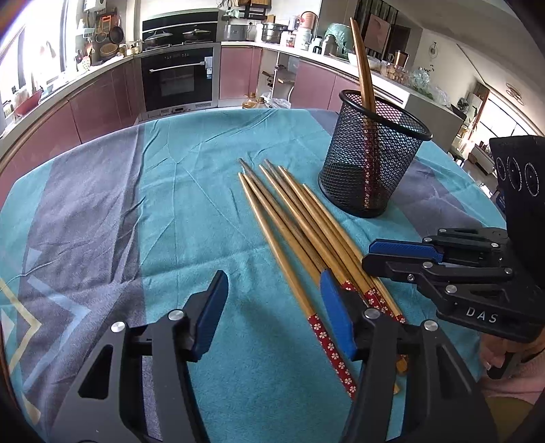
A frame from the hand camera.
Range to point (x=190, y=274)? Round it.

about 13 cm

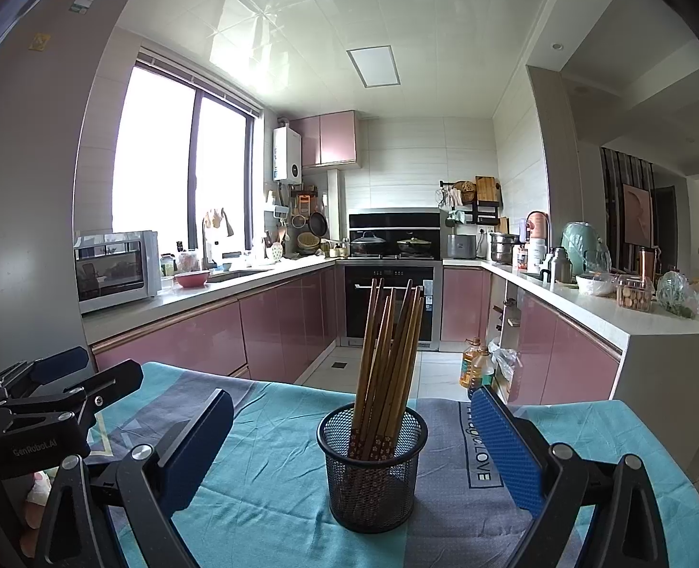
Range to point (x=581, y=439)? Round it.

about 24 cm

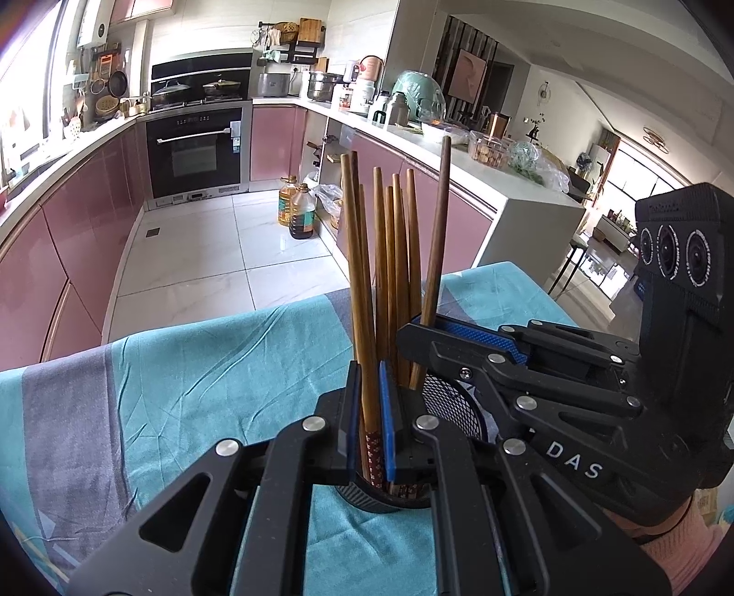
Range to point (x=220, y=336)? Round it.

about 24 cm

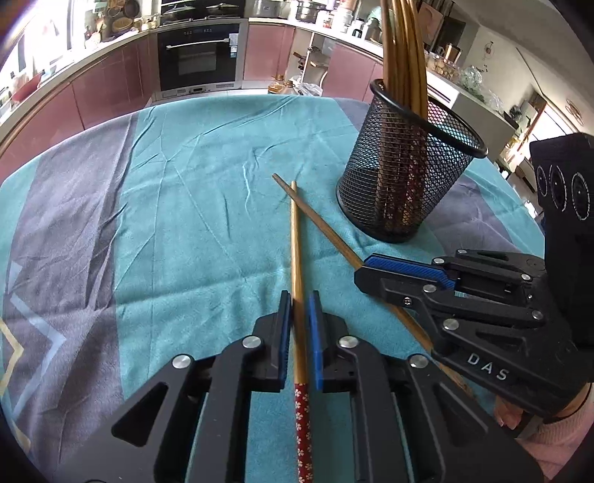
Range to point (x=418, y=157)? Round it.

about 10 cm

